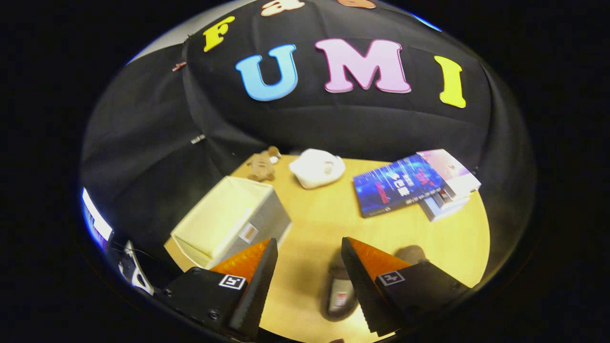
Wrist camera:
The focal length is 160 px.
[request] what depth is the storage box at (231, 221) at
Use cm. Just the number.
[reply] 45.3
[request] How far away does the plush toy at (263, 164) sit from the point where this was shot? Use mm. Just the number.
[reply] 683
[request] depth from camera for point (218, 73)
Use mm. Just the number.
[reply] 588
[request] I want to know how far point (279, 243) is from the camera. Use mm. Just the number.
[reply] 406
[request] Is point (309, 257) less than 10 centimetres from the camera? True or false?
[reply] False
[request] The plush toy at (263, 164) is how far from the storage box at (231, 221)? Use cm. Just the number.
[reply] 33.3
